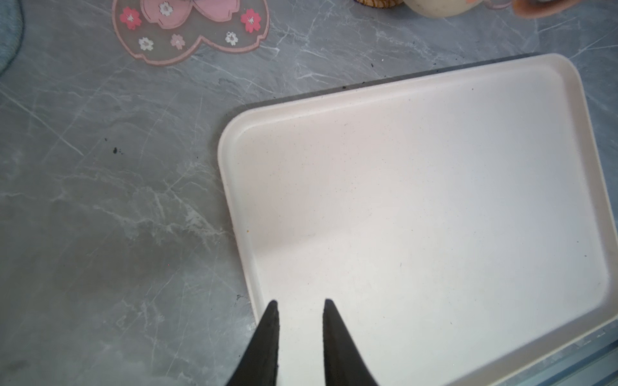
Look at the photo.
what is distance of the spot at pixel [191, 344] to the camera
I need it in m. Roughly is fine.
0.17 meters
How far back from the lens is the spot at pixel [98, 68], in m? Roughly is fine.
0.16 meters
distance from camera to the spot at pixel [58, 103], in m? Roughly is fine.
0.16 meters
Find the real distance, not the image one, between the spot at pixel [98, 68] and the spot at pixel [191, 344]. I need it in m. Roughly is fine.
0.21 meters
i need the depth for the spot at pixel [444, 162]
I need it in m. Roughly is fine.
0.21 meters
